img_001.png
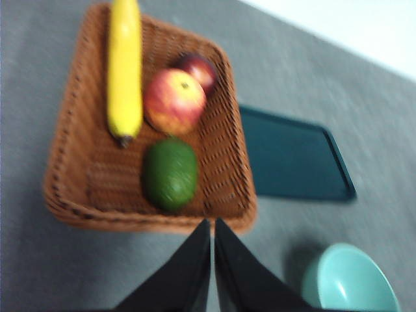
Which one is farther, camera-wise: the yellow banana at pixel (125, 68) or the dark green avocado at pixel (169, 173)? The yellow banana.
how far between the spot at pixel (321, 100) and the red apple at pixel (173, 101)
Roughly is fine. 0.42 m.
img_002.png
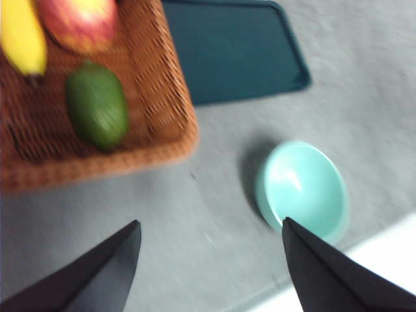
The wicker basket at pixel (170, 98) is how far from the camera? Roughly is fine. 0.31 m.
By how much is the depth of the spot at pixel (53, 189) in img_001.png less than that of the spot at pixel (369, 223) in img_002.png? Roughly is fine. 0.23 m.
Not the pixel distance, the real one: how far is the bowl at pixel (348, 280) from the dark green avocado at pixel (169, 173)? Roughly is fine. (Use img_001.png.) 0.27 m.
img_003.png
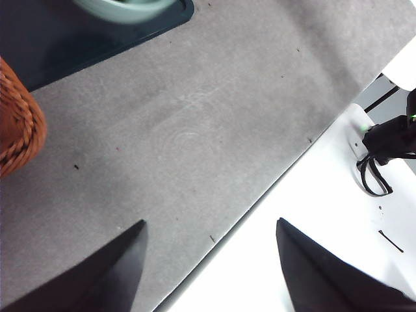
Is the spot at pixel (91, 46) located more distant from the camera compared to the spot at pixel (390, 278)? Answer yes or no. No.
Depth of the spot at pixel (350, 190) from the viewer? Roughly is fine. 0.45 m.
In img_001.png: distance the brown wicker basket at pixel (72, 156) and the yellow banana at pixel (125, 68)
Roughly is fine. 0.13 m.
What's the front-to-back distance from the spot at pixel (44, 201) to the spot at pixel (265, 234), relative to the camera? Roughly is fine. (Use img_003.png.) 0.09 m.
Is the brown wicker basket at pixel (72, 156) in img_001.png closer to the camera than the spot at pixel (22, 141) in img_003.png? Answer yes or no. No.
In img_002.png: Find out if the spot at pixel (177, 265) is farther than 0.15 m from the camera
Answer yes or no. Yes.
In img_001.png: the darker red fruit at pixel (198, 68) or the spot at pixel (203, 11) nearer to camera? The darker red fruit at pixel (198, 68).
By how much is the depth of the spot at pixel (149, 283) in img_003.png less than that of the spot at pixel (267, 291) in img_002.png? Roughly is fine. 0.07 m.
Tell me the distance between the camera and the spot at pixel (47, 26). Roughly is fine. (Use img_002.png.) 0.29 m.
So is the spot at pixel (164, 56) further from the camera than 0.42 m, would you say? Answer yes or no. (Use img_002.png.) No.
